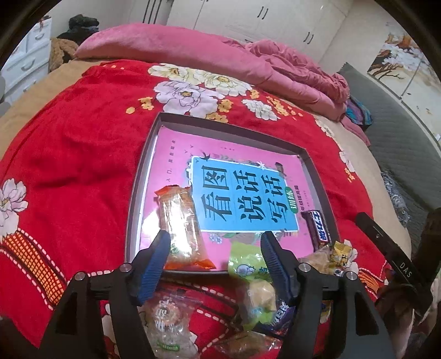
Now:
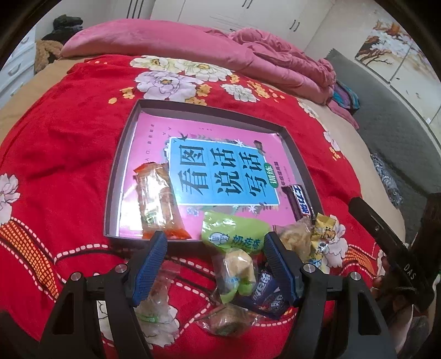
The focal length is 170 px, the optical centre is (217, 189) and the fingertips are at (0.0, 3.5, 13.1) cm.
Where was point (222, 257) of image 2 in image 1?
[246, 288]
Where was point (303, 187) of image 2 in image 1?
[321, 213]
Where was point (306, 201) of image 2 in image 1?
[324, 227]
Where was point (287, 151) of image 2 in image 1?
[307, 174]
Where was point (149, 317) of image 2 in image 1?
[172, 346]
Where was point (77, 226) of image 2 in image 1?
[92, 248]
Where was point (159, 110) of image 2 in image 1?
[181, 126]
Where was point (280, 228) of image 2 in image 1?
[302, 259]
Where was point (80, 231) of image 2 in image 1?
[95, 254]
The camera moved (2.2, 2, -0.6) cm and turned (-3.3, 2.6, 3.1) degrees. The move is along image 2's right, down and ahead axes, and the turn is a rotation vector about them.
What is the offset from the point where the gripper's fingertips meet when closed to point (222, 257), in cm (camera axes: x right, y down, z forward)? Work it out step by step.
Same point in image 1: (246, 288)
Lens distortion: too large to triangulate
Estimated depth ≈ 15.6 cm
Right of the camera ≈ 0.5 cm
Down from the camera ≈ 6.6 cm
Offset = (right, down, depth) − fingertips = (0.5, 6.6, 15.6) − (0.0, 3.5, 13.1) = (0.5, 3.1, 2.5) cm
Between the fingers? no
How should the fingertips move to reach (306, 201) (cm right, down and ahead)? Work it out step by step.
Same point in image 1: (324, 227)
Lens distortion: too large to triangulate
Estimated depth ≈ 25.3 cm
Right of the camera ≈ 14.8 cm
Down from the camera ≈ 2.0 cm
Offset = (right, down, depth) − fingertips = (14.8, 2.0, 25.3) − (0.0, 3.5, 13.1) = (14.8, -1.5, 12.2) cm
Between the fingers? no
